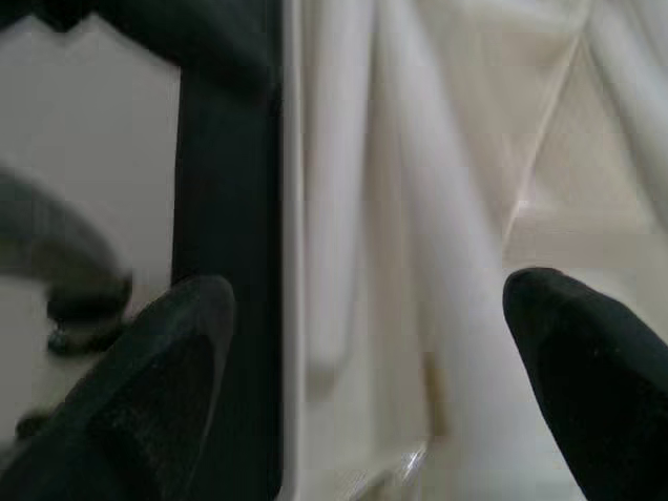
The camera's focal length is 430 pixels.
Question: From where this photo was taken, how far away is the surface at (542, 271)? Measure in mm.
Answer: 93 mm

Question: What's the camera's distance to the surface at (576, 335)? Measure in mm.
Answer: 72 mm

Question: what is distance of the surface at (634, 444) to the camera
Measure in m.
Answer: 0.061 m

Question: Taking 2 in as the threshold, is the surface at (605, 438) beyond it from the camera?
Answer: yes

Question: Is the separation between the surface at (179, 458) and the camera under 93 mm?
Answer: yes

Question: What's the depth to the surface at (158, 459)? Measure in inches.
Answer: 2.5 in

